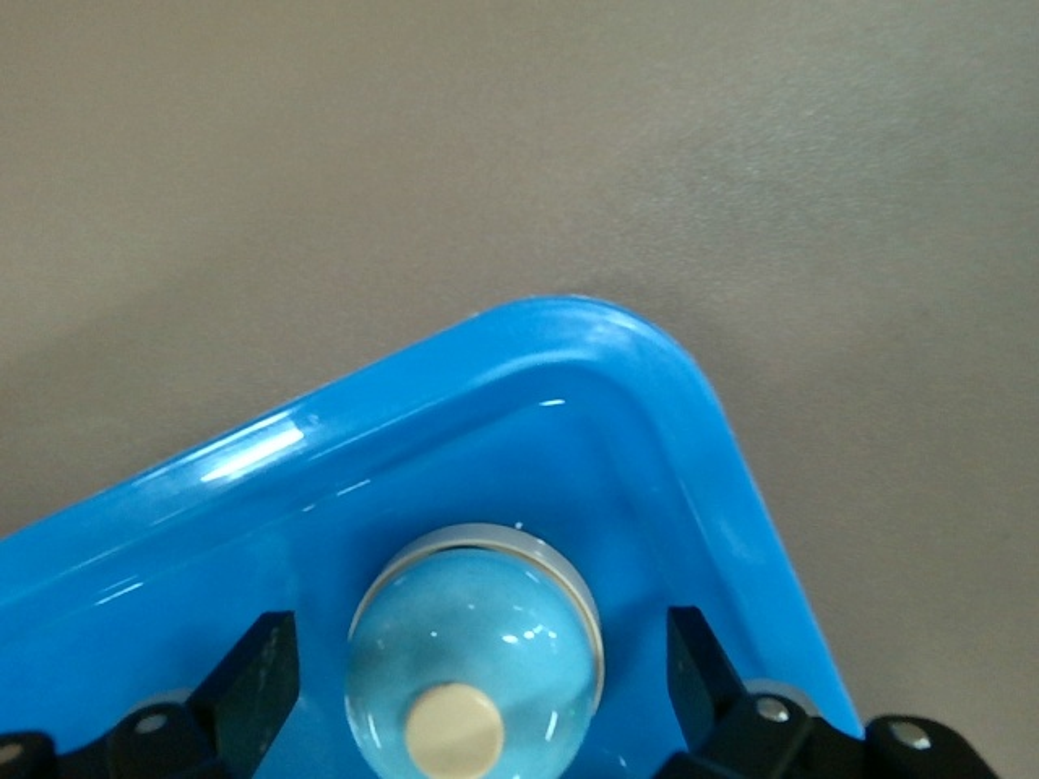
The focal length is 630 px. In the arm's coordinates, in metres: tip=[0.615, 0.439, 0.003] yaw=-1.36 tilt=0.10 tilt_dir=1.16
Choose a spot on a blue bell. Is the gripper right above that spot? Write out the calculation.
Blue bell: pixel (473, 648)
Where the gripper would land: (482, 620)
Offset right in the image ≈ 0.003 m
Offset up in the image ≈ 0.010 m (as if seen from straight overhead; perspective puts the point's pixel below the landing spot)
Image right, in the arm's axes = (cos(yaw), sin(yaw)) = (cos(-1.36), sin(-1.36)) = (0.209, -0.978)
Image up, in the arm's axes = (-sin(yaw), cos(yaw)) = (0.978, 0.209)
Move = offset right × image right + offset up × image up = 0.003 × (0.209, -0.978) + 0.010 × (0.978, 0.209) = (0.010, -0.001) m
Target = tip + move = (0.615, 0.439) + (0.010, -0.001) = (0.625, 0.438) m
Distance to move = √(0.010² + (-0.001)²) = 0.010 m
Lined up (within 0.02 m)? 0.010 < 0.02, so yes
